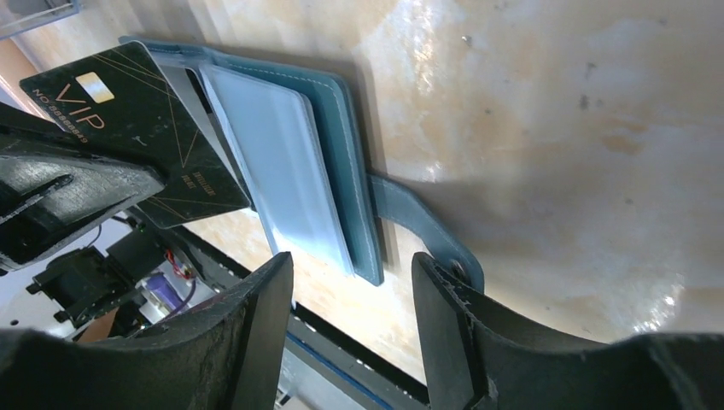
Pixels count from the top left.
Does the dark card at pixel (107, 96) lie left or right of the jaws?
left
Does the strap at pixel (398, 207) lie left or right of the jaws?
right
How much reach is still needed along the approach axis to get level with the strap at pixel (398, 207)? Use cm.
Roughly 1.0 cm.
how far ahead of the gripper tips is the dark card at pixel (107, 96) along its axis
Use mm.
45 mm in the pointing direction.
